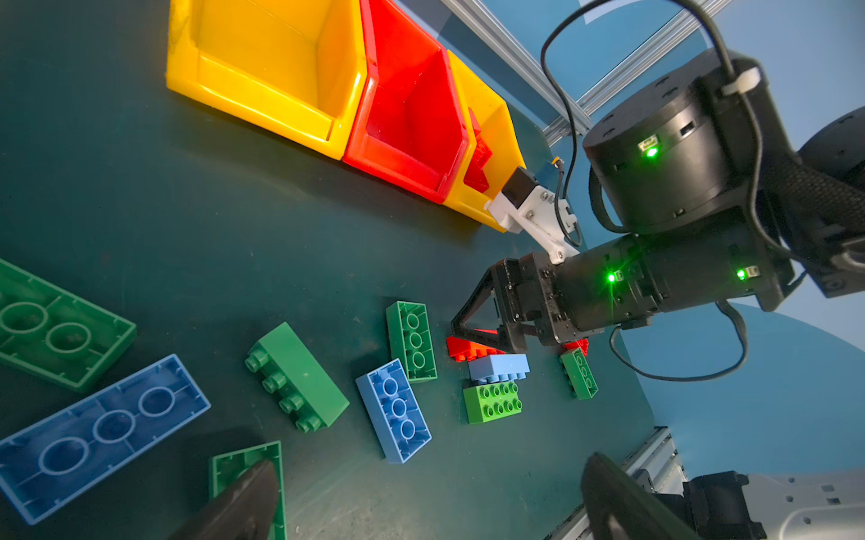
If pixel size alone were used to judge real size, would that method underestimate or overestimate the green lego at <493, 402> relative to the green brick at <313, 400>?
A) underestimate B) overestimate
A
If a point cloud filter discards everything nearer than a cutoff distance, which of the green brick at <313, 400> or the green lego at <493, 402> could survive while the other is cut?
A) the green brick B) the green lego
B
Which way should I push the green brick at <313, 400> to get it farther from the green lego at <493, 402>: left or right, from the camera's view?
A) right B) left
B
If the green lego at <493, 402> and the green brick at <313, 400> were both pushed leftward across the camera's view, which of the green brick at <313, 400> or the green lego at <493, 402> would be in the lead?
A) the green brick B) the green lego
A
